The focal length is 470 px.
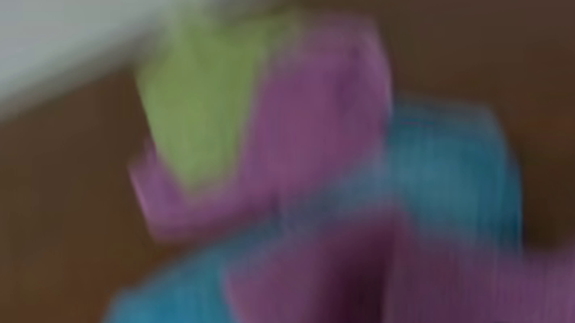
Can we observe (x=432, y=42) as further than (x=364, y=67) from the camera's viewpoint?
Yes

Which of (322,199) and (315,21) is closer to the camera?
(322,199)

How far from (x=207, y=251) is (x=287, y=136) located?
0.100 m

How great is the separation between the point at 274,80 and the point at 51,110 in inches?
10.50

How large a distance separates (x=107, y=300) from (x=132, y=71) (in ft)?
0.836

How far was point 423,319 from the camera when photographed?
8.29 inches

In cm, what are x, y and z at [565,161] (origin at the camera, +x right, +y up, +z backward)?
(19.3, -0.1, -34.4)

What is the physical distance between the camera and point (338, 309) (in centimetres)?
25.2

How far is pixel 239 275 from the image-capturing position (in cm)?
29.3

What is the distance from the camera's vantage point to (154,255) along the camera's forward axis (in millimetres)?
347

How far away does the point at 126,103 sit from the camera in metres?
0.460

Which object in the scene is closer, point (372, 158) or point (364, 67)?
point (372, 158)

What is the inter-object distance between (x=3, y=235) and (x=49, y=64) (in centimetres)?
22.0

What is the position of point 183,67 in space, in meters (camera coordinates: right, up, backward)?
(-0.091, 0.081, -0.408)

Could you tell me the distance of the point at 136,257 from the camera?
34.9cm

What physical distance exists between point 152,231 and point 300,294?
150mm

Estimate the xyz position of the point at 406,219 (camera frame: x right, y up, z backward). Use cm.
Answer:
(6.8, -3.4, -27.7)

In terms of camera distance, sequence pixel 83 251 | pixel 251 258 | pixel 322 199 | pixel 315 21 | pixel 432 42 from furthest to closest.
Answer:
1. pixel 315 21
2. pixel 432 42
3. pixel 83 251
4. pixel 322 199
5. pixel 251 258

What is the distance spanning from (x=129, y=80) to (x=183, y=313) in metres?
0.274

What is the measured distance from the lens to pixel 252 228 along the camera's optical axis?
0.339 meters

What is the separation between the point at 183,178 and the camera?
0.347 metres

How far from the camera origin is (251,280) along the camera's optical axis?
0.287 m

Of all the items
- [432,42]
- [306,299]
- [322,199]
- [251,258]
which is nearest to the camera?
[306,299]
